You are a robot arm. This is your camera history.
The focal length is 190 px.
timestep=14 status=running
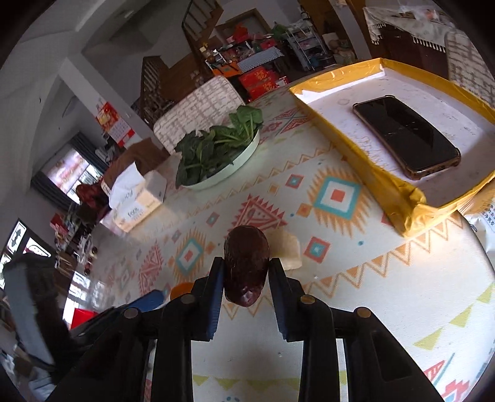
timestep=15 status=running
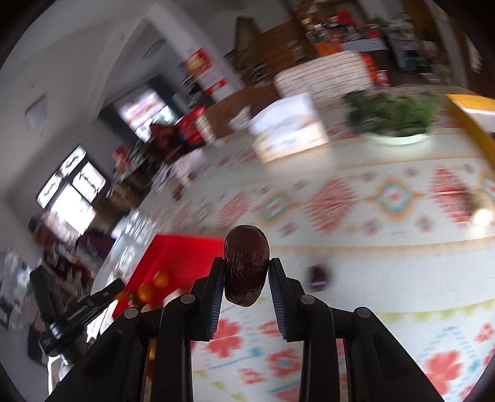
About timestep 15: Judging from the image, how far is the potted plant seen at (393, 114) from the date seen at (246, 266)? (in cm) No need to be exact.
about 33 centimetres
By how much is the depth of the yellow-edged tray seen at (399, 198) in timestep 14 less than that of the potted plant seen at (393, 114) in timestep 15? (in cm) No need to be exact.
12 centimetres
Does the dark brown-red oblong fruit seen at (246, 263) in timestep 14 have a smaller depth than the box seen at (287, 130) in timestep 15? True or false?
true
